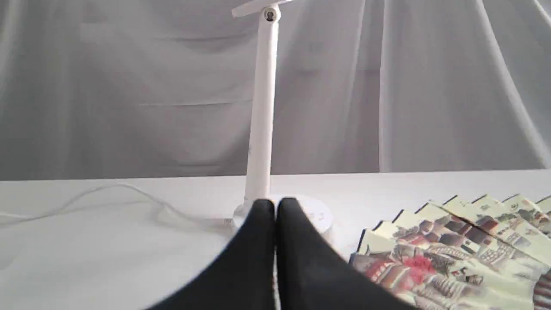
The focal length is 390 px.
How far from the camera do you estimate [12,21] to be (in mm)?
1464

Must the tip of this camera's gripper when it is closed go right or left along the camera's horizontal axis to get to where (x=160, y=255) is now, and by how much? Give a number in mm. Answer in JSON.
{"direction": "left", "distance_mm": 147}

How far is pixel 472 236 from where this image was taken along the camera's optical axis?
53.8 centimetres

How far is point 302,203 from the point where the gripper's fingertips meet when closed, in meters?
0.471

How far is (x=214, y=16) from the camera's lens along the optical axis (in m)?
1.471

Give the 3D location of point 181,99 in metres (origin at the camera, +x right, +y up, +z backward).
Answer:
(-0.351, 0.131, -1.532)

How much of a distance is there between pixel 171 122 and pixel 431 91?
39.52 inches

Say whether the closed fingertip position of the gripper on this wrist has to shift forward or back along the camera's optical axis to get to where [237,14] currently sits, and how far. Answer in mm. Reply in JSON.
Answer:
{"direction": "forward", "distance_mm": 371}

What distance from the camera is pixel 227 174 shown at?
1.587 meters

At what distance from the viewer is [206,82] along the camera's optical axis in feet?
4.992

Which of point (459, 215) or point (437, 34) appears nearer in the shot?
point (459, 215)

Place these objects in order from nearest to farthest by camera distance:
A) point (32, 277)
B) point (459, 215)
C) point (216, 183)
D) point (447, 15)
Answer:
point (32, 277) → point (459, 215) → point (216, 183) → point (447, 15)

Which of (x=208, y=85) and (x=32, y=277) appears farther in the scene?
(x=208, y=85)

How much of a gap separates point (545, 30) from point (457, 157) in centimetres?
54.0

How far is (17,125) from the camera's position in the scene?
154.3 centimetres

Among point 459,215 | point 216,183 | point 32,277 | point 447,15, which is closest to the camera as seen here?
point 32,277

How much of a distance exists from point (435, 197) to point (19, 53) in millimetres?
1544

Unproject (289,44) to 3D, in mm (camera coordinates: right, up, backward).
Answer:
(69, 333, -1465)

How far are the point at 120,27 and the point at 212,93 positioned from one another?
1.372 ft

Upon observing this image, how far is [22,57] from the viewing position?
58.77 inches

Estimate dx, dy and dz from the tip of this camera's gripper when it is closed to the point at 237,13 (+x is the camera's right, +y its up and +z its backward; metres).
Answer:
(-0.044, 0.180, -0.371)

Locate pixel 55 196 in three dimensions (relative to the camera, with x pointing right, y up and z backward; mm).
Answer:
(-377, -112, -685)

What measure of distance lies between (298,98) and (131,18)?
0.698 meters

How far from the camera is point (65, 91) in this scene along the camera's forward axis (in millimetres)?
1520

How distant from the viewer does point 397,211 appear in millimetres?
619

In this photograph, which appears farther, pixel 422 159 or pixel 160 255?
pixel 422 159

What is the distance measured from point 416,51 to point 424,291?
3.799 ft
